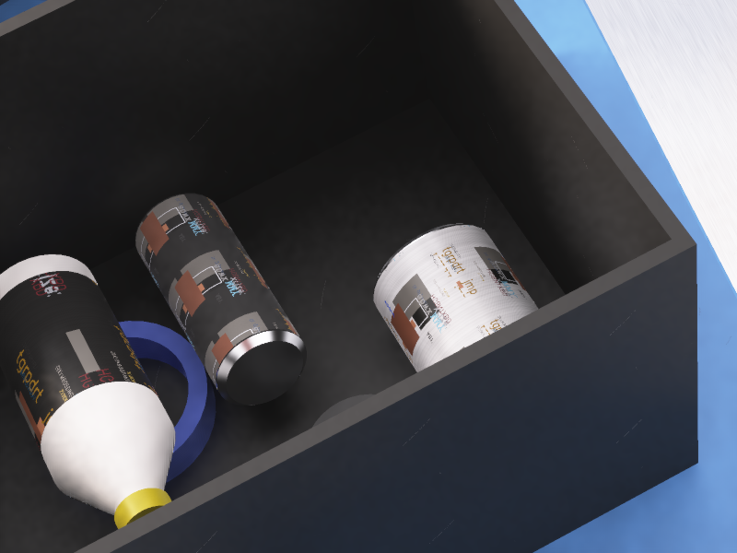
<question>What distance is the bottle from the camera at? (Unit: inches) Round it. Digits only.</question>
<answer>42</answer>
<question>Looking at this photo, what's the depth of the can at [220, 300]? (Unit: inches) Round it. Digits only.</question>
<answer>45</answer>
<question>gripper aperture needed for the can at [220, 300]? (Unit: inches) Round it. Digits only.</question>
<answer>2</answer>
